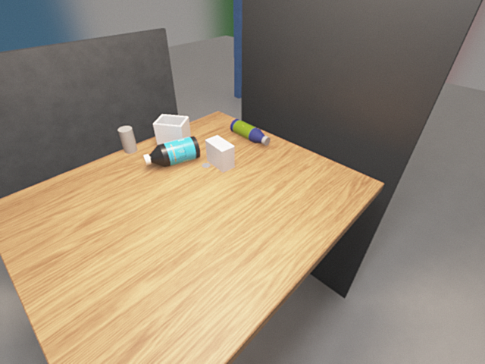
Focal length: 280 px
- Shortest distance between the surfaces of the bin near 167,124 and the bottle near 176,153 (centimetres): 1.9
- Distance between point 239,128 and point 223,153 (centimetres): 21.2
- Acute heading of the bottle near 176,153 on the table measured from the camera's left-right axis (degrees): 29
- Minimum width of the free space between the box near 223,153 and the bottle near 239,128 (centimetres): 12.5
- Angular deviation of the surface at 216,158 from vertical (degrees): 0
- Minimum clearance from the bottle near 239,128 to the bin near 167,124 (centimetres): 14.1
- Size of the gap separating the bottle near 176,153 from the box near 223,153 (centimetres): 1.8
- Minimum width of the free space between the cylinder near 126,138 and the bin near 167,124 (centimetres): 6.6
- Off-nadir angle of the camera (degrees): 52
